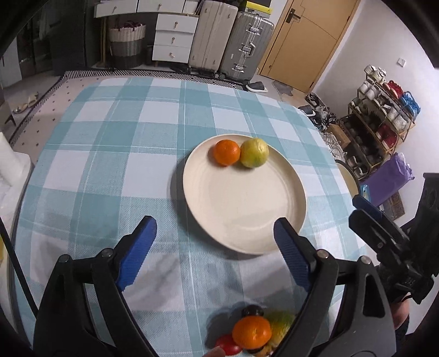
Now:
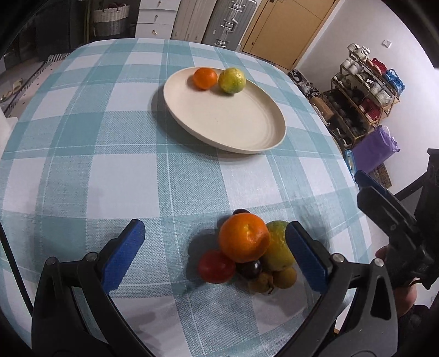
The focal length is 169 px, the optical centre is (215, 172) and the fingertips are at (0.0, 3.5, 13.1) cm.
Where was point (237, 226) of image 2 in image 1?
[246, 330]
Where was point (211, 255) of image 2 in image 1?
[225, 338]
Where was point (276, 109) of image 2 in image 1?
[298, 184]
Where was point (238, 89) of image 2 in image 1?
[260, 163]
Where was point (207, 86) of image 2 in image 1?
[229, 163]
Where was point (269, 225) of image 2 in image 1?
[273, 320]
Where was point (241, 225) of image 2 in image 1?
[250, 330]
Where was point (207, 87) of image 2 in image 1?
[228, 164]
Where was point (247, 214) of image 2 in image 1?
[255, 319]
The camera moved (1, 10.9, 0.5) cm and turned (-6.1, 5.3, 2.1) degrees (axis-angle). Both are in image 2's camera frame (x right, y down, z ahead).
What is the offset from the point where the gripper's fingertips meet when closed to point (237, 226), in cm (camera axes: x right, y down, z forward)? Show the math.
Match in image 1: (246, 330)
Lens distortion: too large to triangulate
Depth by eye ≈ 13.3 cm
Right of the camera ≈ 1.8 cm
Down from the camera ≈ 4.4 cm
From the fingertips = (right, down, depth) − fingertips = (1.8, 4.4, 13.3) − (0.0, 3.5, 13.1) = (1.8, 0.9, 0.2) cm
Between the fingers? yes
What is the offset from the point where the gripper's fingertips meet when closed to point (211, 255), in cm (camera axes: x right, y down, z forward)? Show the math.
Match in image 1: (225, 338)
Lens distortion: too large to triangulate
Depth by eye ≈ 14.0 cm
Right of the camera ≈ -0.3 cm
Down from the camera ≈ 7.5 cm
From the fingertips = (right, down, depth) − fingertips = (-0.3, 7.5, 14.0) − (0.0, 3.5, 13.1) = (-0.3, 4.0, 0.9) cm
Between the fingers? no
